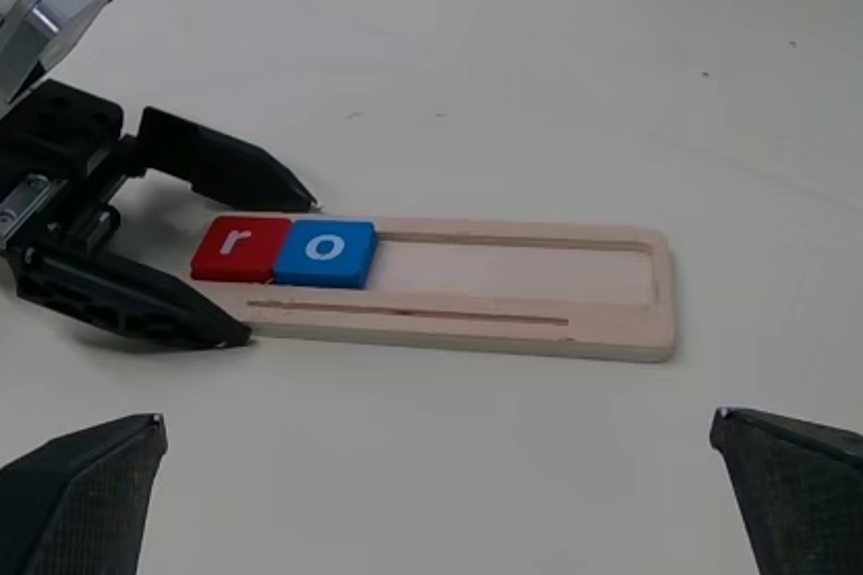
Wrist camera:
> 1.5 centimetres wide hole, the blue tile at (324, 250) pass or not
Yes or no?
No
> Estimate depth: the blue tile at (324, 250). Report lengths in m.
0.282
